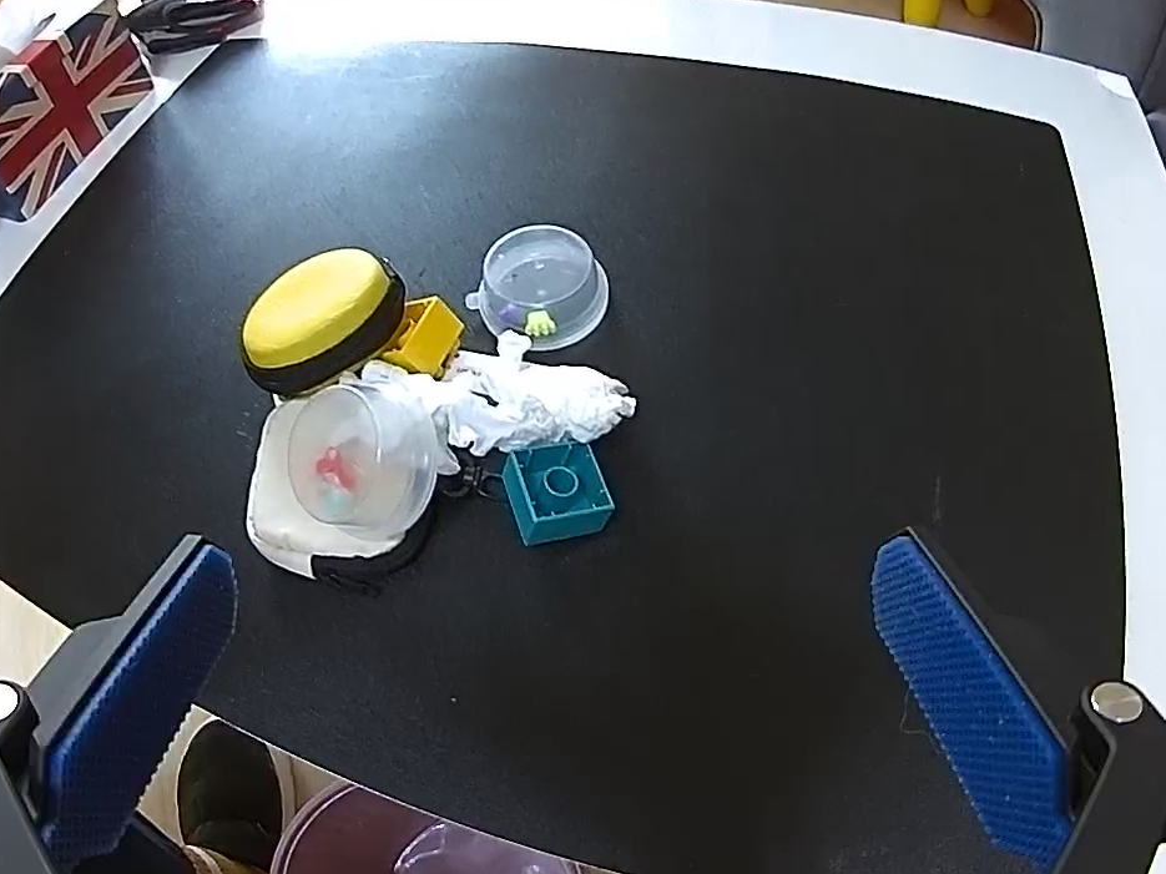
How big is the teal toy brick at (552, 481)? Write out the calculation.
Physical size ≈ 3.6 cm
Edges: (541, 447), (571, 538)
Size in pixels = √((571 - 541)² + (538 - 447)²) = 96 px
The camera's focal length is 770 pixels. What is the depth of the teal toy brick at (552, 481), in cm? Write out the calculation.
Depth = focal length × physical size / size in pixels = 770 × 3.6 / 96 = 28.9 cm
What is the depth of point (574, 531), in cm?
27.3
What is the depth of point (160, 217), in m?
0.44
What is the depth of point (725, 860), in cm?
20.4
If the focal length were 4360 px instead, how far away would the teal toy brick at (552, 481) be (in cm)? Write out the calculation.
Depth = focal length × physical size / size in pixels = 4360 × 3.6 / 96 = 163.5 cm
